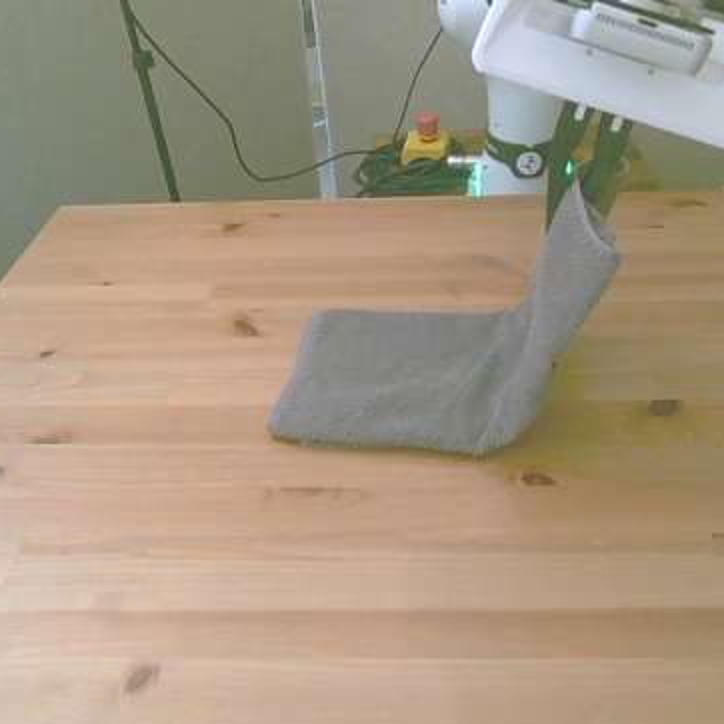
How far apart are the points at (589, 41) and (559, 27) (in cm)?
2.3
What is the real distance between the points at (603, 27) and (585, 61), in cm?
2.5
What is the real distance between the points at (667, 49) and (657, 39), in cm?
1.0
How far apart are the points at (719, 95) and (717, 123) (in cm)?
1.9
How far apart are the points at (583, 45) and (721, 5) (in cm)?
9.6
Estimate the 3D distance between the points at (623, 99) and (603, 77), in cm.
2.1
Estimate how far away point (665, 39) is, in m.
0.526
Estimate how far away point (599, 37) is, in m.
0.533
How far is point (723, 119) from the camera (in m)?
0.537
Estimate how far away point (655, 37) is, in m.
0.527
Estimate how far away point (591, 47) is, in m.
0.534
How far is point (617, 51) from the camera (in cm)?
53.5
